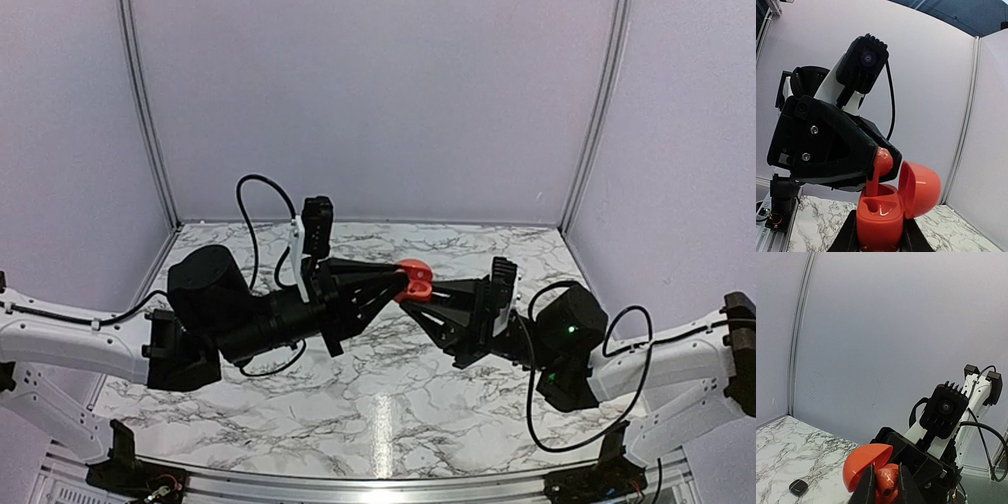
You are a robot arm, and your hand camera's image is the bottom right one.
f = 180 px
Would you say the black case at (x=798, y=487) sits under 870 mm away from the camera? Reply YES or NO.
YES.
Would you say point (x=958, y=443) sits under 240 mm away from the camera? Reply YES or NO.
NO.
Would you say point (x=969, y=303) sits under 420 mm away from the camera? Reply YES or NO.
NO.
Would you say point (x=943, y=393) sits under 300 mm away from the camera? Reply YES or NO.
YES.
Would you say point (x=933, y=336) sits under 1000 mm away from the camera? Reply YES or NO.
YES.
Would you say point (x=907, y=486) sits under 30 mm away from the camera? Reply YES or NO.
NO.
